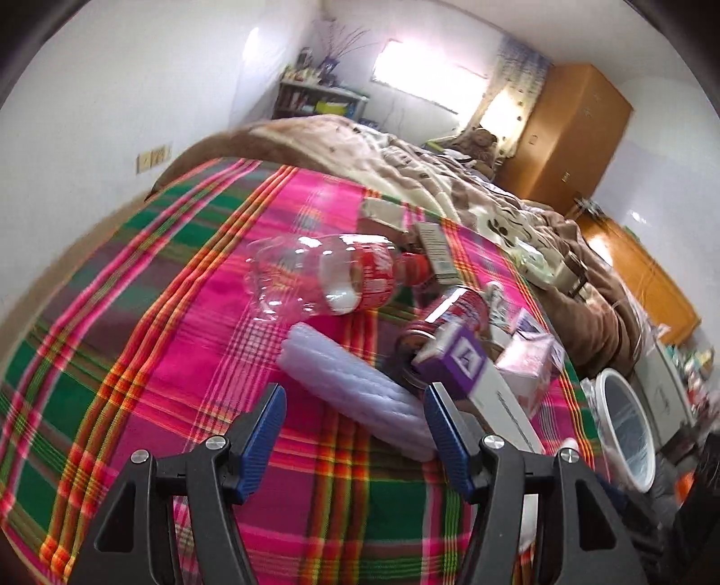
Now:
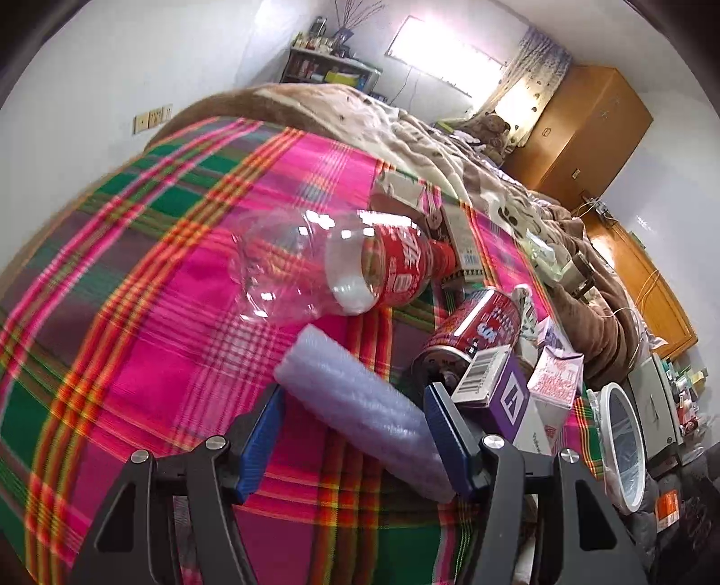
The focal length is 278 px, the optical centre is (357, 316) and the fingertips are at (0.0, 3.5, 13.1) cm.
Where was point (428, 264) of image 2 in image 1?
[399, 270]
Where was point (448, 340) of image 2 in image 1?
[417, 326]
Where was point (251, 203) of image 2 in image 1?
[256, 233]
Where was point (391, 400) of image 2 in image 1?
[376, 380]
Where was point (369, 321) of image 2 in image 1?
[357, 320]
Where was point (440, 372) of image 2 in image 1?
[414, 353]
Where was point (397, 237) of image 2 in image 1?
[370, 250]
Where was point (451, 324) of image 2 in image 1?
[423, 314]
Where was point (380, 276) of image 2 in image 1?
[359, 281]
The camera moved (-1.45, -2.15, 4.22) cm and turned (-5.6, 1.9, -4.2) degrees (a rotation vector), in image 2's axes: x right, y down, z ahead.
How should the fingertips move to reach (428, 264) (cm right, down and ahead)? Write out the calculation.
Match in image 1: (399, 270)
Lens distortion: small
Without the rotation = (399, 270) rotated by (5.6, -1.9, 4.2) degrees = (395, 245)
Parallax in x = 395 − 428 = -33 px
Pixels from centre = 395 − 357 = 38 px
Depth = (focal length × move right − pixels from centre × move ahead) / parallax = (278 × (-1.45) − 38 × 4.22) / (-33) = (-403.1 − 160.36) / (-33) = -563.46 / (-33) = 17.1 cm
Right of the camera ≈ 4.5 cm
Down from the camera ≈ -3.3 cm
Offset = (right, down, depth) − fingertips = (4.5, -3.3, 17.1) − (0.0, 3.5, 13.1) = (4.5, -6.8, 4.0) cm
Between the fingers? no
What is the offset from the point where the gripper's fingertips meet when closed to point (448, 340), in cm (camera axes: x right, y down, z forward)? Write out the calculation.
Match in image 1: (417, 326)
Lens distortion: too large to triangulate
Depth ≈ 14.2 cm
Right of the camera ≈ 4.9 cm
Down from the camera ≈ 1.3 cm
Offset = (right, down, depth) − fingertips = (4.9, 1.3, 14.2) − (0.0, 3.5, 13.1) = (4.9, -2.2, 1.1) cm
Between the fingers? no
